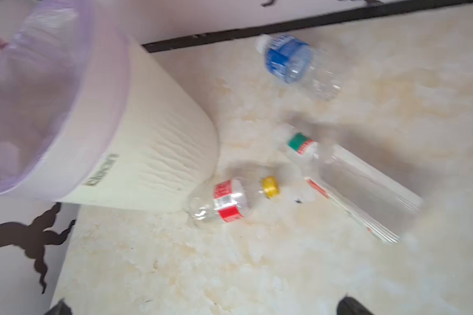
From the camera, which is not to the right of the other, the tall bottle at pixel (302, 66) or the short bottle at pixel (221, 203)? the short bottle
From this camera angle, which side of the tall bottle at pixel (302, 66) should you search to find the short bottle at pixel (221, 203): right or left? left
